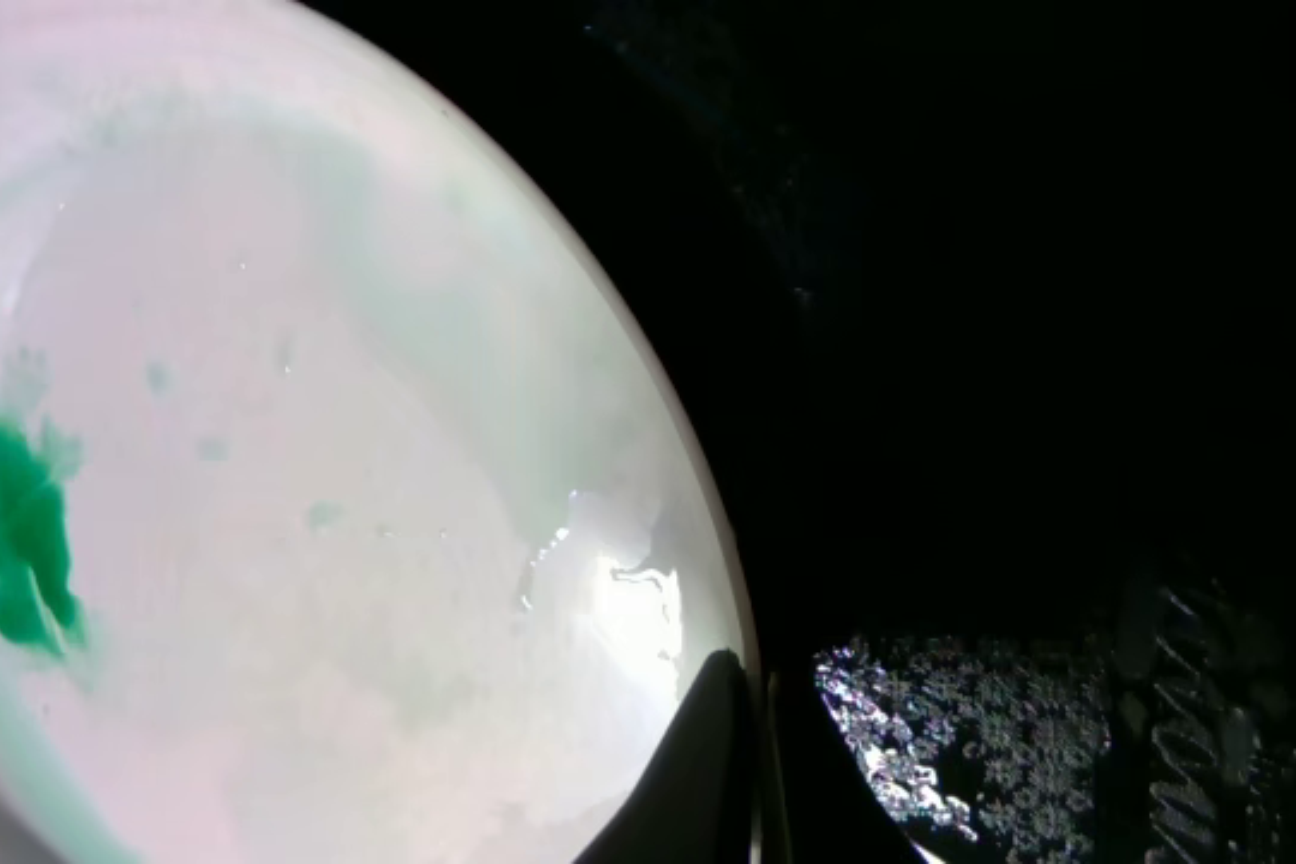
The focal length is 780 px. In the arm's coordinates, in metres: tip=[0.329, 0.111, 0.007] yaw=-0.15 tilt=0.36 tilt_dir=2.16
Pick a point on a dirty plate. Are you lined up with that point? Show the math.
Dirty plate: pixel (342, 433)
Going straight down, the gripper lands at: (770, 649)
Gap right in the picture ≈ -0.067 m
Gap up in the picture ≈ 0.029 m
Picture right, in the arm's axes = (cos(yaw), sin(yaw)) = (cos(-0.15), sin(-0.15)) = (0.989, -0.149)
Picture up, in the arm's axes = (-sin(yaw), cos(yaw)) = (0.149, 0.989)
Move = gap right × picture right + gap up × picture up = -0.067 × (0.989, -0.149) + 0.029 × (0.149, 0.989) = (-0.062, 0.039) m
Goal = tip + move = (0.329, 0.111) + (-0.062, 0.039) = (0.267, 0.150) m
Length of the move = √((-0.062)² + 0.039²) = 0.073 m
Lined up (within 0.02 m)? 0.073 ≥ 0.02, so no
